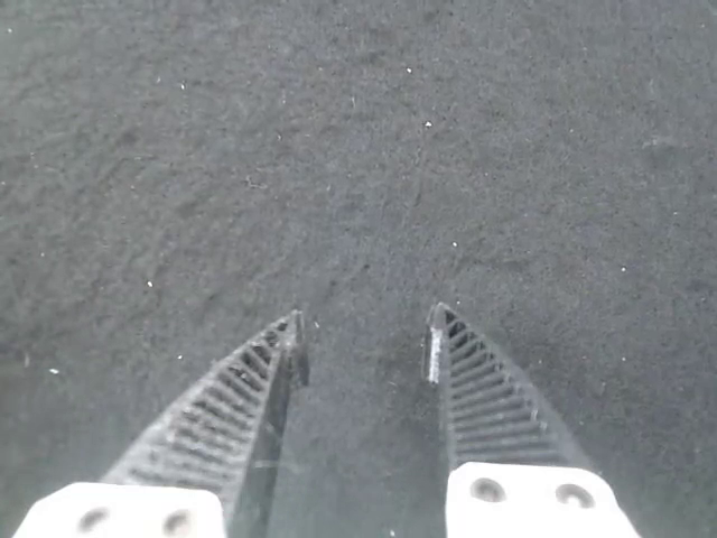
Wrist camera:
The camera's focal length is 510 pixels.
Which one's nearer, the spot at pixel 561,167 or the spot at pixel 213,388?
Answer: the spot at pixel 213,388
Give me the range from the camera to the spot at pixel 64,83. In centimetres, please.
Answer: 18.9 cm
I want to know how far the spot at pixel 685,306 is from the camera. In centimetres, please.
Answer: 17.0 cm
Checking: how far is the spot at pixel 576,315 from my camera right now (centimetres)?
Answer: 16.9 cm
camera to the spot at pixel 44,37 distance pls
In centimetres, please.
Answer: 19.3 cm
How far does the spot at pixel 290,109 lie from the point of view of this shot (centimetres)?
Answer: 18.6 cm
Kindly provide the distance between the spot at pixel 576,315 and the spot at pixel 290,109. In centimetres, please.
Answer: 12.3 cm
